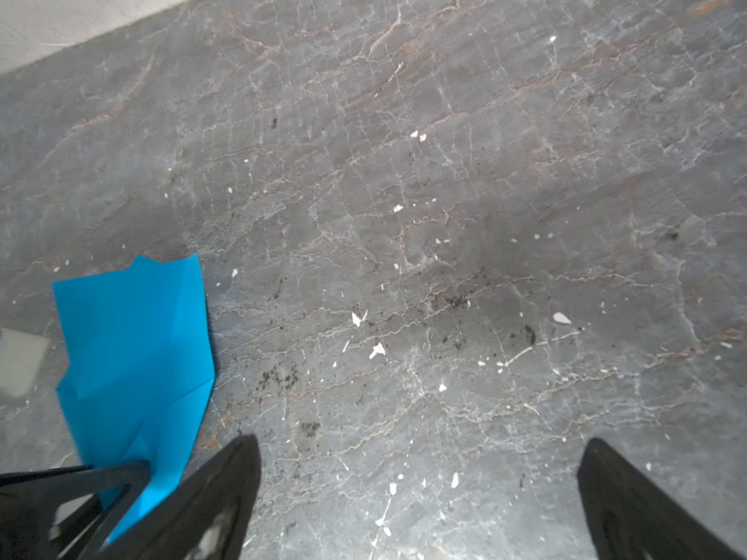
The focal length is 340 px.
gripper tip distance to the blue paper at (135, 386):
25.4 centimetres
